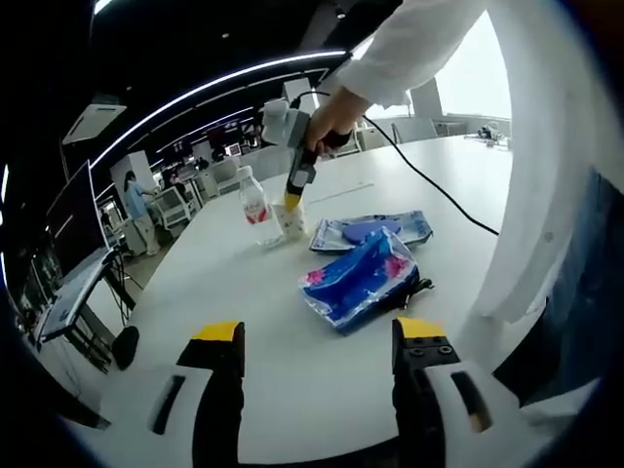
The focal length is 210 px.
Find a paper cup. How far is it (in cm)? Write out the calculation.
Location: (293, 224)
Opposite edges: (279, 223), (303, 215)
Span in pixels = sqrt((303 - 279)^2 + (223 - 215)^2) = 25 px
True span: about 5.2 cm
Distance from the camera = focal length * true span / span in pixels = 210 * 5.2 / 25 = 43.7 cm
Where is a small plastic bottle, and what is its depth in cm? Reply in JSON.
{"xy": [258, 212], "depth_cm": 39.2}
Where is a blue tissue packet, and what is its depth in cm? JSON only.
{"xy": [345, 292], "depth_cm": 24.1}
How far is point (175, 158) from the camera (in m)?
2.819
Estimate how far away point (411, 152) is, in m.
0.911
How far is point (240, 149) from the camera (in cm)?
325.1
